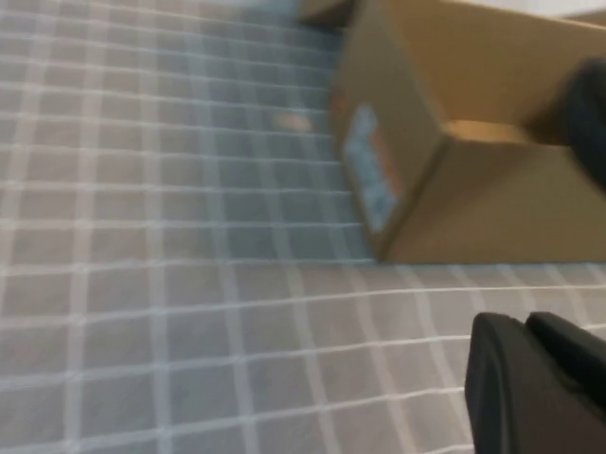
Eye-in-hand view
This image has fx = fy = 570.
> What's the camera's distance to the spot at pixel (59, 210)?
417 millimetres
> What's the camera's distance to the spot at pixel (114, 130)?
489 millimetres
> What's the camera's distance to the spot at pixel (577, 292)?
485 millimetres
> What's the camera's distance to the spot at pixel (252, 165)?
501 millimetres
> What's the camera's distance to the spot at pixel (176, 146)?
494 millimetres
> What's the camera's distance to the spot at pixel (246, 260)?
424 millimetres
